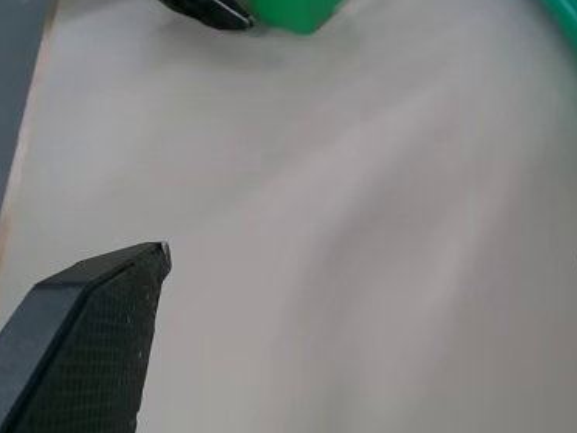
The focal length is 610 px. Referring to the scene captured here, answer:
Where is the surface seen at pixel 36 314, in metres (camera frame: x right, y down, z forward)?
(-0.028, 0.011, 0.073)

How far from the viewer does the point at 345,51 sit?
271 mm

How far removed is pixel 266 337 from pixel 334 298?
0.024 meters

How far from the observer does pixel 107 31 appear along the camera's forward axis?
31.5 cm

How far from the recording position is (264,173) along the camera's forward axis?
0.231 meters

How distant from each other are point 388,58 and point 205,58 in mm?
84

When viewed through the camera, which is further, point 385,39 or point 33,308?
point 385,39

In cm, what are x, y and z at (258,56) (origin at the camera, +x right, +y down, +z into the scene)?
(-1.3, -7.2, 28.0)

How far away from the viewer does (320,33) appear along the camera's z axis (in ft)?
0.929

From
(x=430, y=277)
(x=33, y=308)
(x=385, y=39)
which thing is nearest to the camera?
(x=33, y=308)

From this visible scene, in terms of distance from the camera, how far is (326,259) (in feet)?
0.654

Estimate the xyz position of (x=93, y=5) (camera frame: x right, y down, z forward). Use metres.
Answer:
(-0.102, -0.112, 0.334)

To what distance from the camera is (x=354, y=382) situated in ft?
0.556

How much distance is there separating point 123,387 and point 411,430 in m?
0.098

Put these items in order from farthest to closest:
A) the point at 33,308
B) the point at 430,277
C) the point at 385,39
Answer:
the point at 385,39 → the point at 430,277 → the point at 33,308

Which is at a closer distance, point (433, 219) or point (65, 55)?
point (433, 219)

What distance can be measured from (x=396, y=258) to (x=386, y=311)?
0.064 ft

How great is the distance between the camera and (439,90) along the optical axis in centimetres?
24.2

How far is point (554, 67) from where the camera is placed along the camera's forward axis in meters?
0.233

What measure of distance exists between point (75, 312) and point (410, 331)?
4.79 inches

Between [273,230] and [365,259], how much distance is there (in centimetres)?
3.5

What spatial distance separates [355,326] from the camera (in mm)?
181

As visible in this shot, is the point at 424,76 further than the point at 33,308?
Yes
